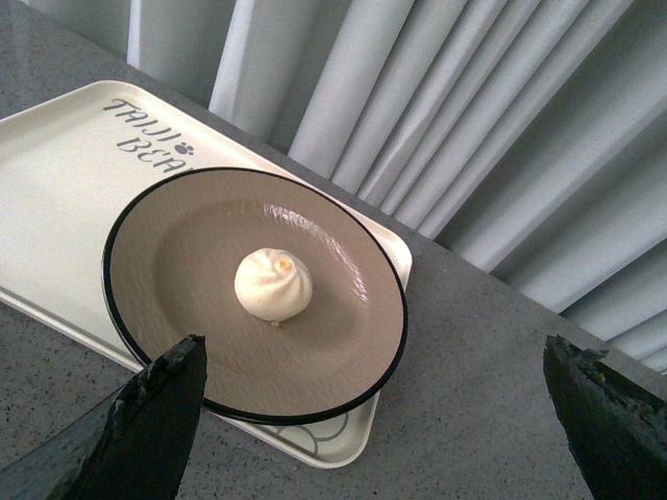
### What is the remaining forward travel for the fingers to reach the tray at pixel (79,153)? Answer in meters. Format: JSON
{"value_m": 0.303}

### The gripper tips — how far from the plate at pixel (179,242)? Answer in meters. Format: JSON
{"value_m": 0.250}

### In the left-right direction, how far is the tray from the fingers? Answer in meters. Format: JSON Positive means left.
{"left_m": 0.246}

